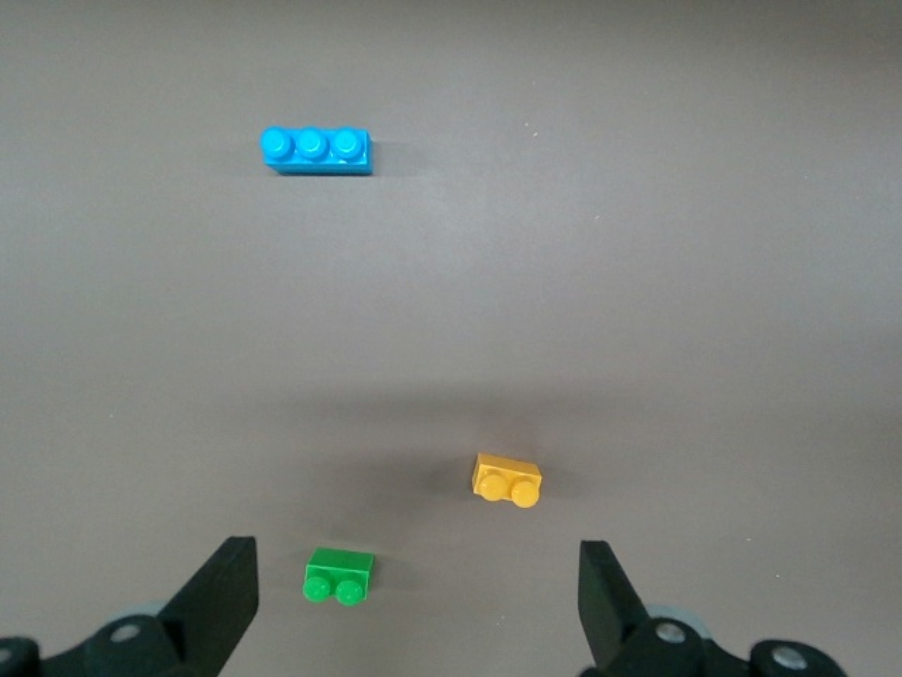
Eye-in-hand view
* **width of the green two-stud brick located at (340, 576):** 6.7 centimeters
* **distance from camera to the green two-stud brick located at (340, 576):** 53.3 centimeters
